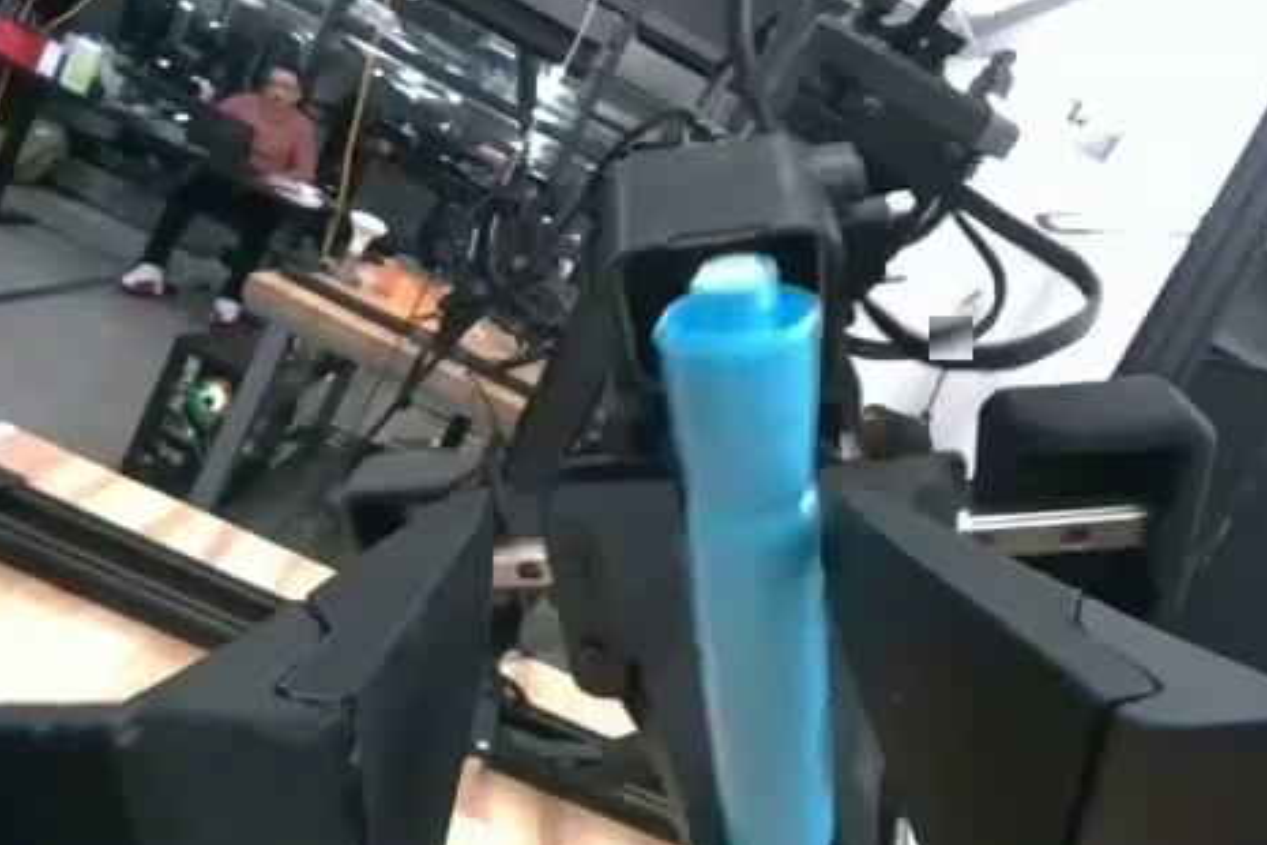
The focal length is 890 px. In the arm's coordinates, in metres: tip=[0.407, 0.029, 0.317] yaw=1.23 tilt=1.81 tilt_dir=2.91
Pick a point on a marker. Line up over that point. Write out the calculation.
Marker: at (750, 565)
Where the gripper would land: (667, 533)
Offset right in the picture ≈ 0.010 m
Offset up in the picture ≈ -0.004 m
Picture right, in the arm's axes = (cos(yaw), sin(yaw)) = (cos(1.23), sin(1.23)) = (0.334, 0.942)
Picture up, in the arm's axes = (-sin(yaw), cos(yaw)) = (-0.942, 0.334)
Move = offset right * picture right + offset up * picture up = 0.010 * (0.334, 0.942) + (-0.004) * (-0.942, 0.334) = (0.007, 0.008) m
Goal = tip + move = (0.407, 0.029) + (0.007, 0.008) = (0.414, 0.037) m
Length of the move = sqrt(0.007^2 + 0.008^2) = 0.011 m
Lined up before the move (within 0.02 m)? 0.011 < 0.02, so yes
